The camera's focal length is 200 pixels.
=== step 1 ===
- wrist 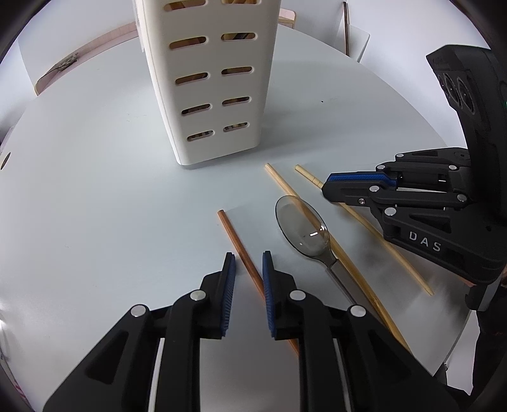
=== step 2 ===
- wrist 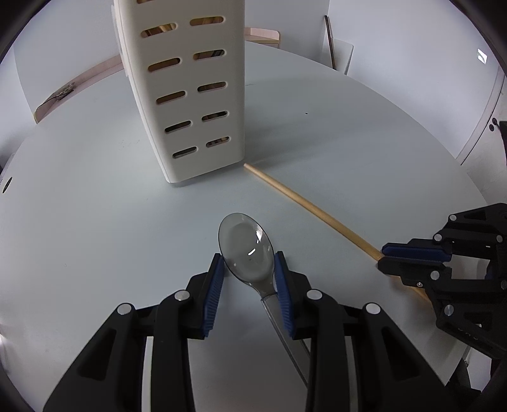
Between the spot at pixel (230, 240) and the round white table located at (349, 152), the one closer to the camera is the spot at pixel (230, 240).
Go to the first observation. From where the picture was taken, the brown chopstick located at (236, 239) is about 5.5 inches away.
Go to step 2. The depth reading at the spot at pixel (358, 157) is 7.4 inches.
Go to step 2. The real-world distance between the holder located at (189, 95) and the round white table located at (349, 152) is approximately 6.7 inches.
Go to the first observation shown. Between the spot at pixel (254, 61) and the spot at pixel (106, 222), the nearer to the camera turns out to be the spot at pixel (254, 61).
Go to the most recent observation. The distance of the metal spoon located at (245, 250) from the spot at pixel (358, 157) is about 6.4 inches.
